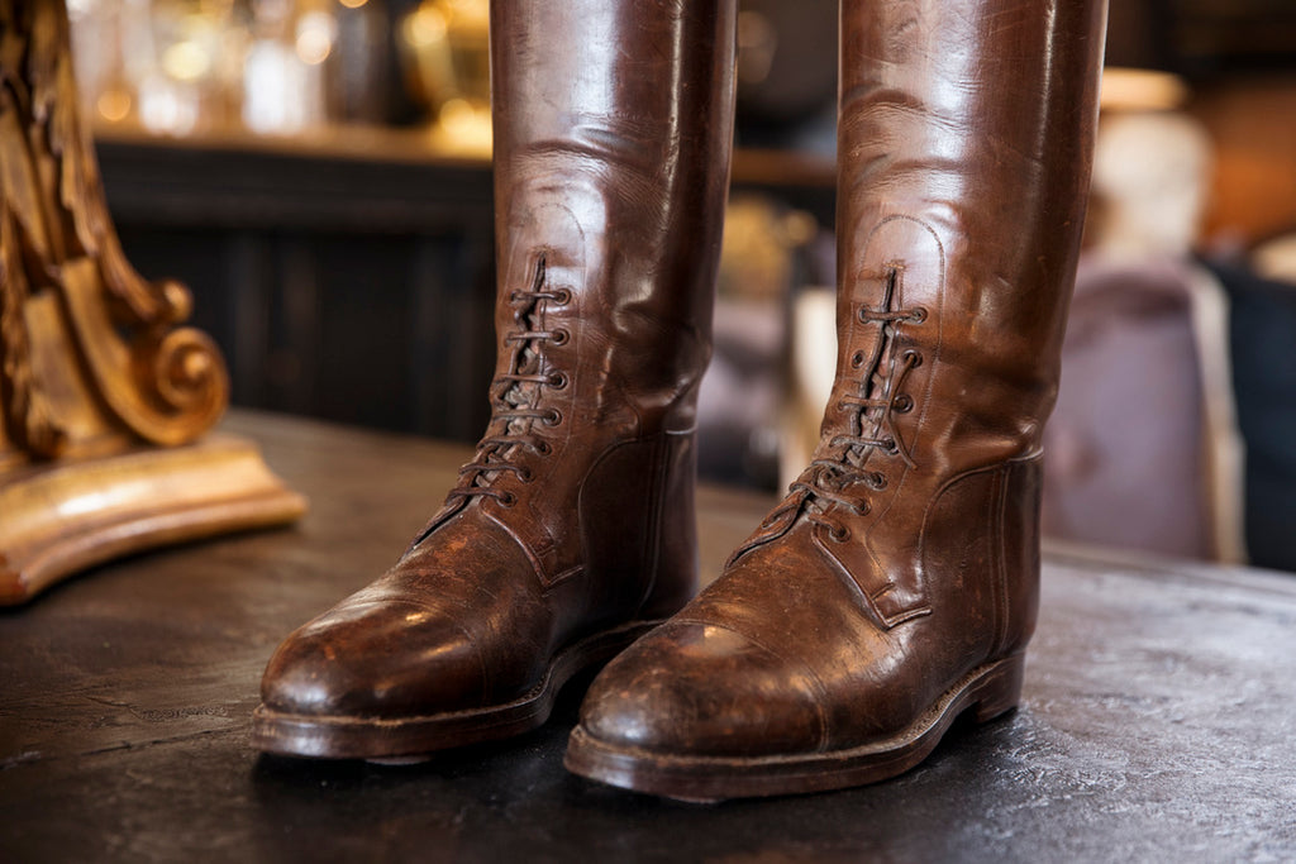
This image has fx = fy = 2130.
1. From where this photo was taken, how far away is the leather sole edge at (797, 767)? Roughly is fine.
1.04 metres
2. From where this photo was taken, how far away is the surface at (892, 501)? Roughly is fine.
1.12 metres
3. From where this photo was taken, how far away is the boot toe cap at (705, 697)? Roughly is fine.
1.02 metres
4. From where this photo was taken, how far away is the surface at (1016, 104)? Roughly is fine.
1.11 metres
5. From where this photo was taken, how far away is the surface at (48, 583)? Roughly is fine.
1.44 metres
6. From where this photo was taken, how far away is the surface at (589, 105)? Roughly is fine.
1.19 metres
